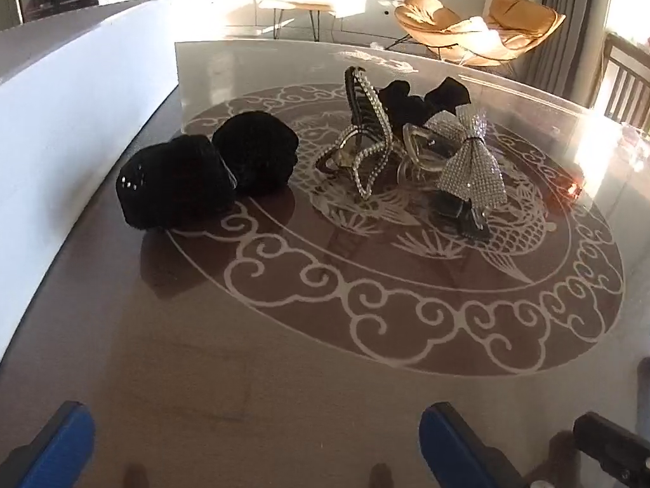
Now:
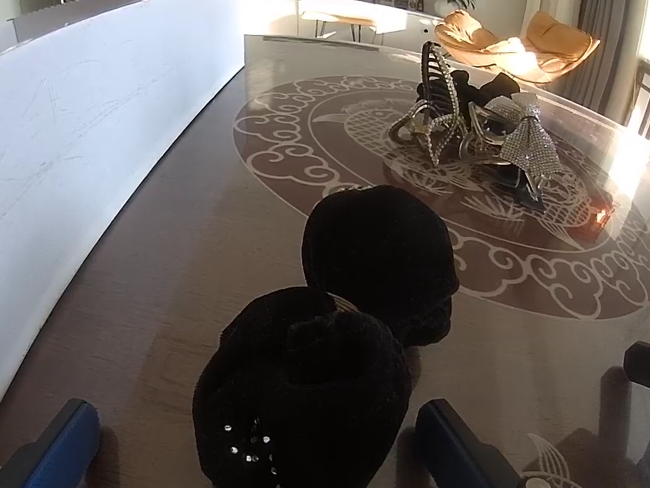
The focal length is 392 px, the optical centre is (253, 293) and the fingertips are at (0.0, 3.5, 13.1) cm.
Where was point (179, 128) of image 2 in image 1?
[99, 177]
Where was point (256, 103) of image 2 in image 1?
[183, 134]
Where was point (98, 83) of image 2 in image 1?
out of view
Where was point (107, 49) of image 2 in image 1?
[13, 121]
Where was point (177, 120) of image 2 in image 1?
[96, 169]
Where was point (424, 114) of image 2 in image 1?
[355, 139]
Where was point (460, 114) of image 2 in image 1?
[394, 139]
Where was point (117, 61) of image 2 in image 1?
[22, 131]
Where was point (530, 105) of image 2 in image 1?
[475, 122]
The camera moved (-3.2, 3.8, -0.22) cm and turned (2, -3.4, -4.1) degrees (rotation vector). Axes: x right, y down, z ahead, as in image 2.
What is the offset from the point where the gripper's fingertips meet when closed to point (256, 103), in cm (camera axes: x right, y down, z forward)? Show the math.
Same point in image 1: (183, 134)
Lens distortion: too large to triangulate
Depth ≈ 29.2 cm
Right of the camera ≈ 0.3 cm
Down from the camera ≈ -15.4 cm
From the fingertips = (right, down, depth) − fingertips = (0.3, -15.4, 29.2) − (0.0, 3.5, 13.1) = (0.3, -18.9, 16.1) cm
Between the fingers? no
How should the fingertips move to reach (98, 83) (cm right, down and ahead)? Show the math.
Same point in image 1: out of view, so can't triangulate
Depth ≈ 14.4 cm
Right of the camera ≈ -6.7 cm
Down from the camera ≈ -9.2 cm
From the fingertips = (right, down, depth) − fingertips = (-6.7, -9.2, 14.4) − (0.0, 3.5, 13.1) = (-6.7, -12.7, 1.3) cm
Between the fingers? no
